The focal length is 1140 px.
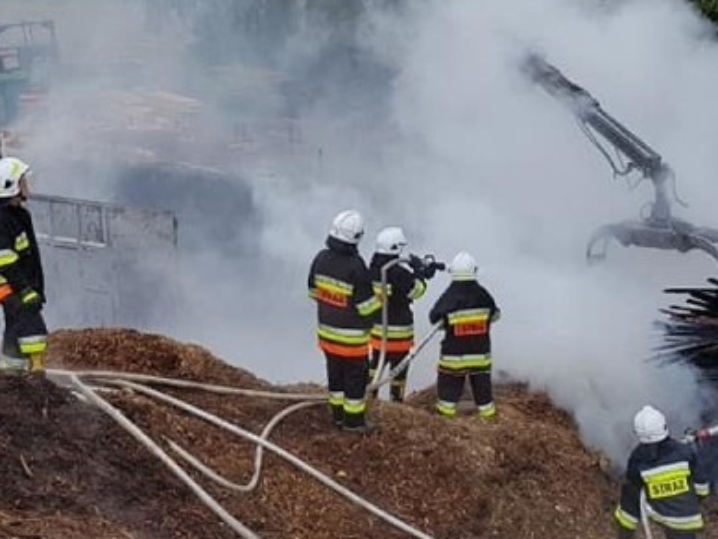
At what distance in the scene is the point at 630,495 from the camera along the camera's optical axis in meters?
7.85

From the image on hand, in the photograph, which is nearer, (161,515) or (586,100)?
(161,515)

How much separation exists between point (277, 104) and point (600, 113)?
15255mm

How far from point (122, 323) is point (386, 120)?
7202 mm

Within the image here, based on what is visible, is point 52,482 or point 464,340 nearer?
point 52,482

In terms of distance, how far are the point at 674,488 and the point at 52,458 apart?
3880mm

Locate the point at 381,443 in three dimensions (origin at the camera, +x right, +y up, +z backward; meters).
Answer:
(0.14, -1.18, -7.88)

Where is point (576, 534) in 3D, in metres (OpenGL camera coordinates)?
(1.40, -1.73, -7.85)

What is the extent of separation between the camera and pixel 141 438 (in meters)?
6.45

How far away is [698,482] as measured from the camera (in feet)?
25.4

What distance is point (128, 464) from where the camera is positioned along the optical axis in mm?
6323

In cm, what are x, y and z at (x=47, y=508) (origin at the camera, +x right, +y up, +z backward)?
(-151, -116, -544)

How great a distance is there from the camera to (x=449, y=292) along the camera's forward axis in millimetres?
9365

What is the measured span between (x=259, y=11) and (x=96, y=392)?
1899 cm

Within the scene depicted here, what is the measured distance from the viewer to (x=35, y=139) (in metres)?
22.4

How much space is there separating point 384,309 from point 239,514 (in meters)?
3.47

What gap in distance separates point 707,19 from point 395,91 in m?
4.76

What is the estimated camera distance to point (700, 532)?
329 inches

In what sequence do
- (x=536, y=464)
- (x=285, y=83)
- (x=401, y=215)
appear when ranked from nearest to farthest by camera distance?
(x=536, y=464), (x=401, y=215), (x=285, y=83)

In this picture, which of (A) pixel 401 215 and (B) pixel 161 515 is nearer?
(B) pixel 161 515

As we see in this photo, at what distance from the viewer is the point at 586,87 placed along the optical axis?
13.9 meters

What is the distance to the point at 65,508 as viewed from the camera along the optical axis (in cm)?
552

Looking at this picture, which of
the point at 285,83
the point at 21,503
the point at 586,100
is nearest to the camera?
the point at 21,503
